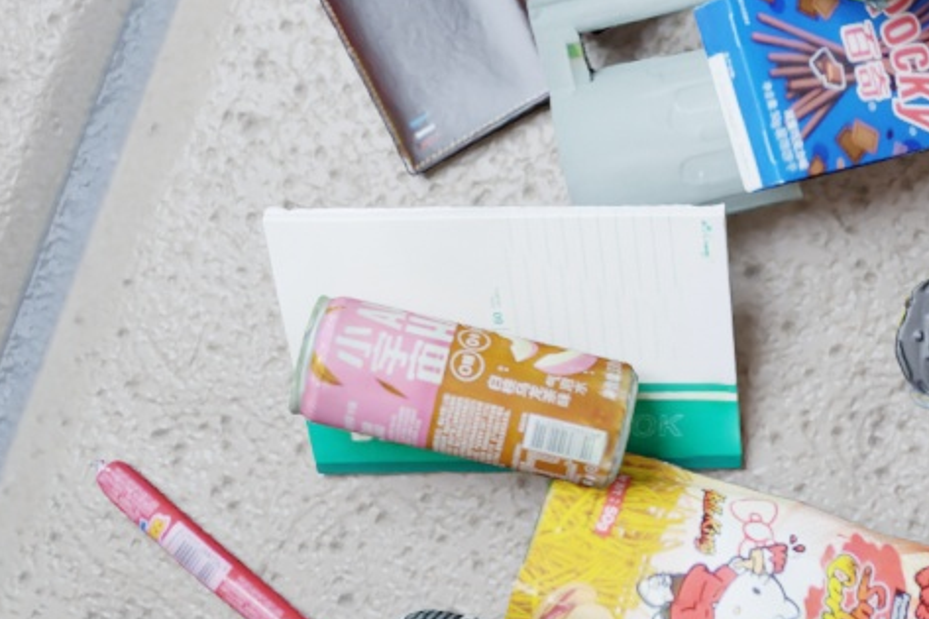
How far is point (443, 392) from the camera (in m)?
0.773
